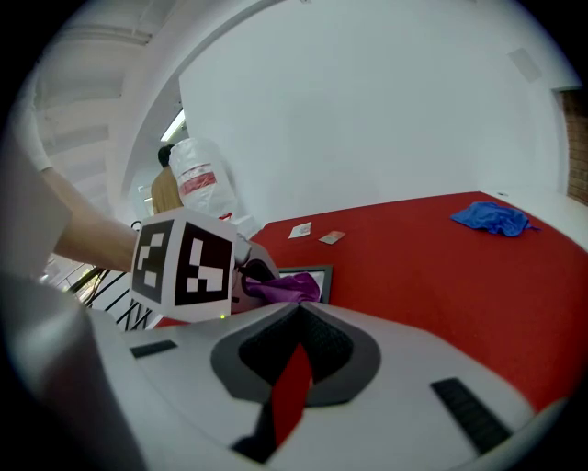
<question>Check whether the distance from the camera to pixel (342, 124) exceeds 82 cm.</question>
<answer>No</answer>
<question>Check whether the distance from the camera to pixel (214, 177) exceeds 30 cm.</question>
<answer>Yes</answer>
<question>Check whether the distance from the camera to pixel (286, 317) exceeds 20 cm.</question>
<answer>No</answer>
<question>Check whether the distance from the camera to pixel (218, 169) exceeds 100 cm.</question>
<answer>No</answer>
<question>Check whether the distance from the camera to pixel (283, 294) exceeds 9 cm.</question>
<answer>Yes</answer>
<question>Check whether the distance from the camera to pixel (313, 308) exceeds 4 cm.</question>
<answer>Yes</answer>
